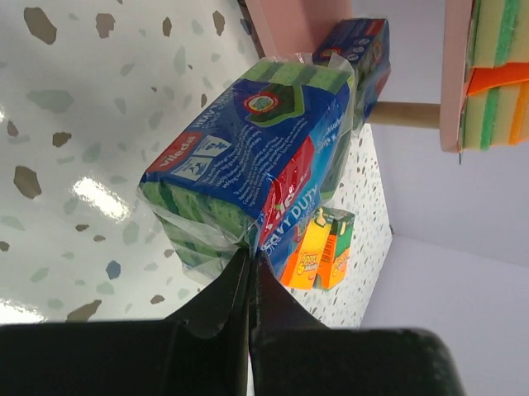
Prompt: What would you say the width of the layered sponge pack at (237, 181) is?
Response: 7.8 centimetres.

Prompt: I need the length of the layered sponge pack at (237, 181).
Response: 12.6 centimetres.

